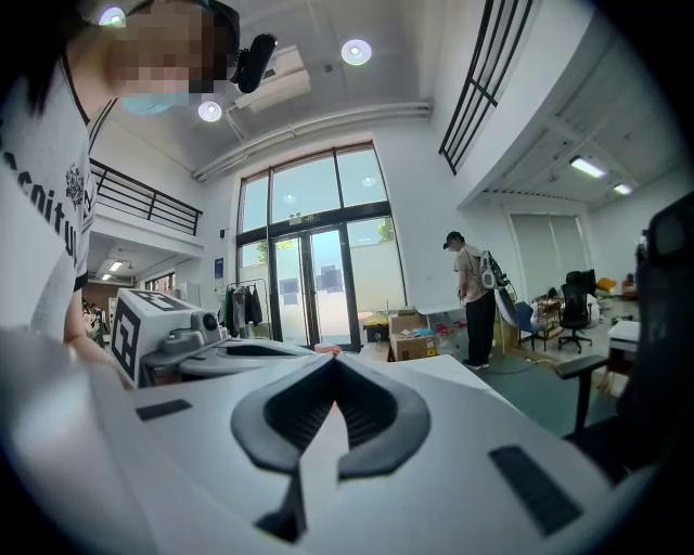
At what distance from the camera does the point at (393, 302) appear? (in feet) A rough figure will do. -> 9 feet
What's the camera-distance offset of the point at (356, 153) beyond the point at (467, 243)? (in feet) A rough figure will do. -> 3 feet
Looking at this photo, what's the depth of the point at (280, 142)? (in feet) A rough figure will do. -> 10 feet
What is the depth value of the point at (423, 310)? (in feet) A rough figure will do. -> 7 feet
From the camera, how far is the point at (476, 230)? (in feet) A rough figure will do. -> 7 feet
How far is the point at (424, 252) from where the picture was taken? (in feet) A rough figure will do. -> 8 feet
